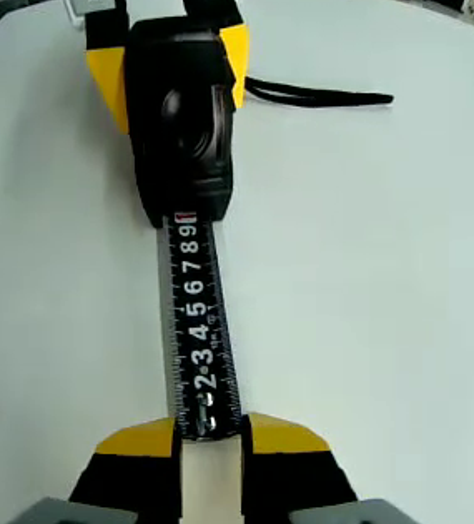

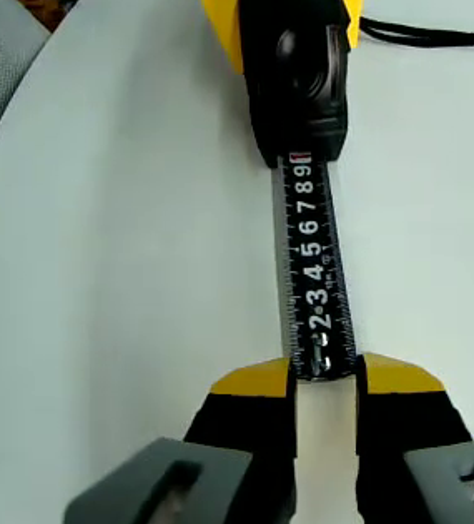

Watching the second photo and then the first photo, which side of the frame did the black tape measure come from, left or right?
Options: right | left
right

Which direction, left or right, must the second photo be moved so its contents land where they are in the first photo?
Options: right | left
left

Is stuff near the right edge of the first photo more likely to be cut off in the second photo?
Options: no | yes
yes

